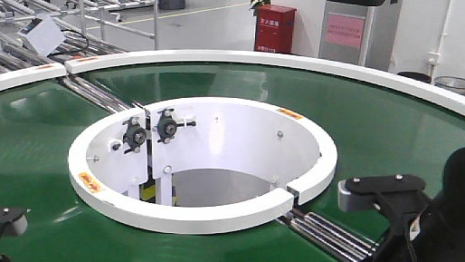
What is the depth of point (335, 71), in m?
1.671
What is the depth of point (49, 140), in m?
1.185
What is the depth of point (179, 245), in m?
0.795
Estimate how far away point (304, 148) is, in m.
1.169
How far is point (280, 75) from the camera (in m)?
1.741
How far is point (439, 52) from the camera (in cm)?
331.1
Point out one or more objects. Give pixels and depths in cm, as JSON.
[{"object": "white control box", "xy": [42, 36], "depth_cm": 203.4}, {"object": "white inner conveyor ring", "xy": [188, 165], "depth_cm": 140.5}, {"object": "black water dispenser", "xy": [349, 24], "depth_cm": 332.0}]
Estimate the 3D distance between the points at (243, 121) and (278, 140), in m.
0.122
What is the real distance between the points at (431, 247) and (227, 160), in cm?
105.6
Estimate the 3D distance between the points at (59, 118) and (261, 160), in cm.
61.7
